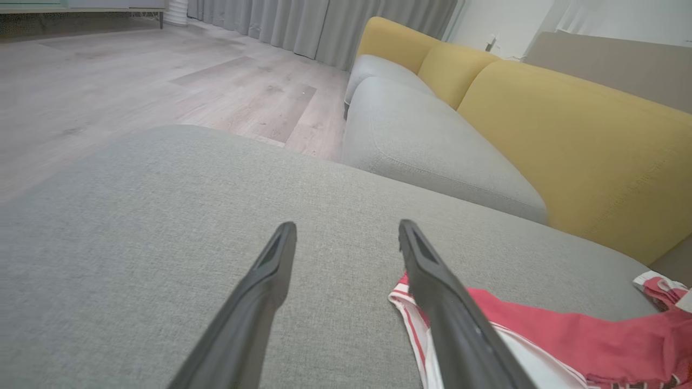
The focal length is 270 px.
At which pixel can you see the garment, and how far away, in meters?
(567, 335), 0.247 meters

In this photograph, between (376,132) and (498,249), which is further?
(376,132)

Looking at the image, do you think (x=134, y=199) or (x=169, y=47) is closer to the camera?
(x=134, y=199)

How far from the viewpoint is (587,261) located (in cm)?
42.5

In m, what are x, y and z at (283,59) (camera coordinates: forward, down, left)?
(2.823, -1.591, 0.679)

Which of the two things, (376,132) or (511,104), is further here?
(511,104)

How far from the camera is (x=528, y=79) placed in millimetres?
1065

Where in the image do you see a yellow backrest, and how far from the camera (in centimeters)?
[584,146], 73.3 centimeters

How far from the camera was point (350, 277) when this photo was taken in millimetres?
245

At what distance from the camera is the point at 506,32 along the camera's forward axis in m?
1.841

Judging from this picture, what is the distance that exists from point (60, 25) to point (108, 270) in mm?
2565

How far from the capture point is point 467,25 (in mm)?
2564

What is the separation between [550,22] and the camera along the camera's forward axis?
4.805 feet

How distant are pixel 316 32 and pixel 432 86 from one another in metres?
2.020

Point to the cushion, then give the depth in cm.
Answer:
(162, 243), 21.8 cm

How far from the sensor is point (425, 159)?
0.671m

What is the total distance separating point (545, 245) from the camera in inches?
16.64

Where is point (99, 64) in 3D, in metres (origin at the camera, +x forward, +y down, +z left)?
(1.320, -0.752, 1.300)

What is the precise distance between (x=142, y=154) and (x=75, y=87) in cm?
127.0

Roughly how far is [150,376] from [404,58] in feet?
9.615
